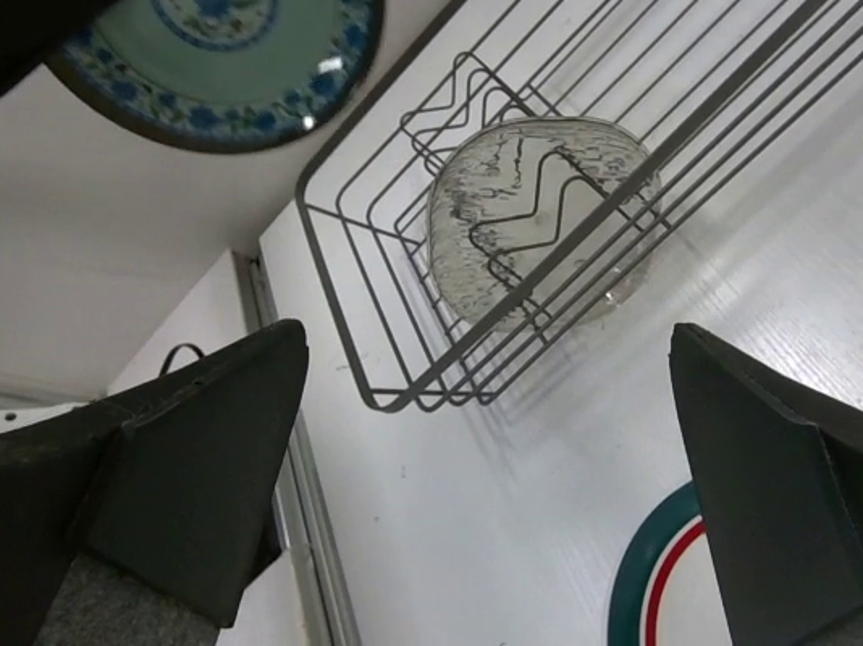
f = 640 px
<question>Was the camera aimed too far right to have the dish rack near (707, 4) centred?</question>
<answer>No</answer>
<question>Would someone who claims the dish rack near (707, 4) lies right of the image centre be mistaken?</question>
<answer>No</answer>
